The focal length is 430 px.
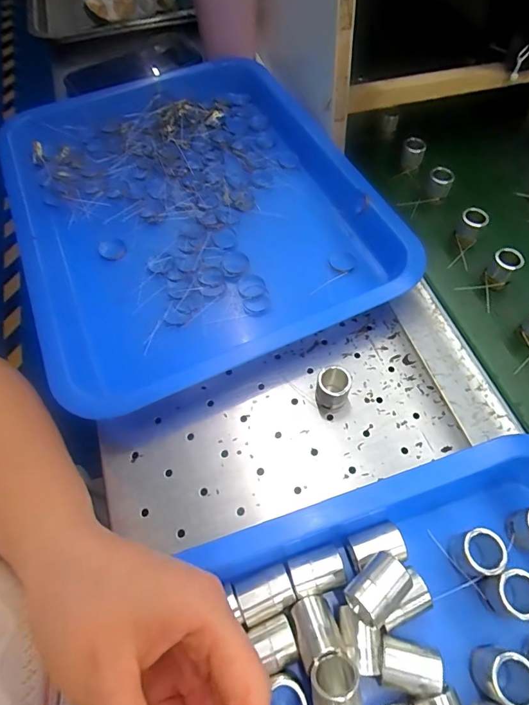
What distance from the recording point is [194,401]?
0.324 metres

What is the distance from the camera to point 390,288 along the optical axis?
0.318 metres

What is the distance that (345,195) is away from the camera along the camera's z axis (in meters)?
0.367

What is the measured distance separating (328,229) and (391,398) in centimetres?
15.8

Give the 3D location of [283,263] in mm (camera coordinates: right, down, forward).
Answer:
(17, -78, 367)

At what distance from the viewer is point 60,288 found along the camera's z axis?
1.164 feet

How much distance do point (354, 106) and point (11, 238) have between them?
4.389 feet

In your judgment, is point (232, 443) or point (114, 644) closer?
point (114, 644)

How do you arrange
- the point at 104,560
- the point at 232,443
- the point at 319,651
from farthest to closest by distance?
1. the point at 232,443
2. the point at 319,651
3. the point at 104,560

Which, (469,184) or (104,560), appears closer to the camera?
(104,560)

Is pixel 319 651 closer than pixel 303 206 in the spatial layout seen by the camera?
Yes

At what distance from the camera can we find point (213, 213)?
39.2cm

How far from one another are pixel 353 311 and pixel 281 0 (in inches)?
16.90

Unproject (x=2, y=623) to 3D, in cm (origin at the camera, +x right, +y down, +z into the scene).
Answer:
(-11.7, 12.1, 20.2)

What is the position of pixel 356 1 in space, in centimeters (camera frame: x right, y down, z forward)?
(7.7, -29.4, 34.0)

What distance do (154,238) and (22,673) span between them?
31.2 cm

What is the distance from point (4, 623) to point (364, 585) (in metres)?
0.169

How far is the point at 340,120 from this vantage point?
38.7 cm

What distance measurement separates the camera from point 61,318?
33.9 centimetres

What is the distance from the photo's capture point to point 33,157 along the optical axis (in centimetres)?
45.0

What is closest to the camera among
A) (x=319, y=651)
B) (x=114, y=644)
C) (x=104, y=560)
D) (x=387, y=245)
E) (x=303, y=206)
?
(x=114, y=644)

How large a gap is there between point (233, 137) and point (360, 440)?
34.5 centimetres

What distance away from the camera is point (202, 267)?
1.211 ft
